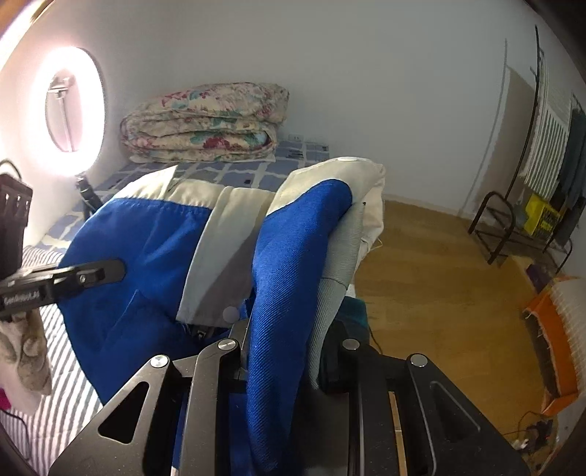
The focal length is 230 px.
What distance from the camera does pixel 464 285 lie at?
0.844 m

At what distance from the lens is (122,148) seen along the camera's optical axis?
813 mm

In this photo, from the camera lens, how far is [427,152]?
120.9cm

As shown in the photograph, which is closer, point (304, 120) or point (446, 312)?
point (446, 312)

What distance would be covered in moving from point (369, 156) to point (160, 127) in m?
1.198

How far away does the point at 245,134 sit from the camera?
822 millimetres

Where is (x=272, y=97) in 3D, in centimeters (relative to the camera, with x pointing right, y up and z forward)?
(-5.2, 54.2, 71.7)

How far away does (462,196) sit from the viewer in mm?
1343

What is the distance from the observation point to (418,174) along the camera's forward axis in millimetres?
1319

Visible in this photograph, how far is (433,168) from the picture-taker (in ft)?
4.173

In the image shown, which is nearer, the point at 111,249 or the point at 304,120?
the point at 111,249

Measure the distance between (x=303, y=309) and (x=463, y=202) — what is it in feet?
6.377

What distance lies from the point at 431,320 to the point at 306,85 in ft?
4.376

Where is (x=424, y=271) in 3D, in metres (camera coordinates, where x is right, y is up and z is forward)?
(0.641, -0.132, 0.902)

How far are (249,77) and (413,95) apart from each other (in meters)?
0.995

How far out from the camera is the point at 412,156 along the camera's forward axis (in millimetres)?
1249

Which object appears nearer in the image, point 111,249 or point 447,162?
point 111,249

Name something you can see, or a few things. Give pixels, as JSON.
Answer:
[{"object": "jacket", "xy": [293, 256]}]
